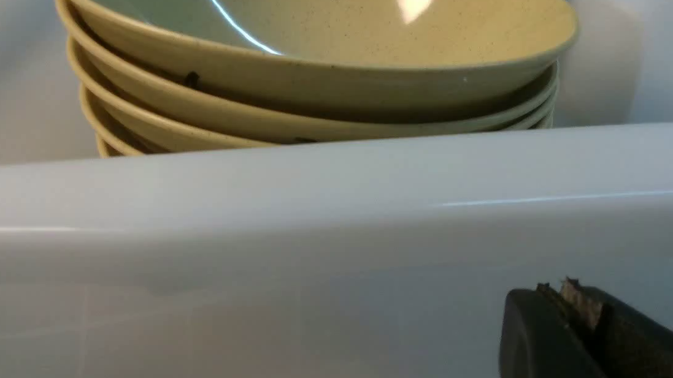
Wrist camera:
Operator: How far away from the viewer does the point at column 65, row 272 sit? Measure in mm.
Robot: 119 mm
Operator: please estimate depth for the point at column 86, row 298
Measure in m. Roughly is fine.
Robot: 0.13 m
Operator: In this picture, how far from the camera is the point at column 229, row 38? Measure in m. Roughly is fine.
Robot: 0.30 m
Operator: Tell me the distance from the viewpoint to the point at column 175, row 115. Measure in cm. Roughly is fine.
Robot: 18 cm
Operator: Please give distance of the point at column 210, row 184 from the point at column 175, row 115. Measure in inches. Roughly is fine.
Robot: 3 in
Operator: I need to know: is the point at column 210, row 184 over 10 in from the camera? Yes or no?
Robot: No
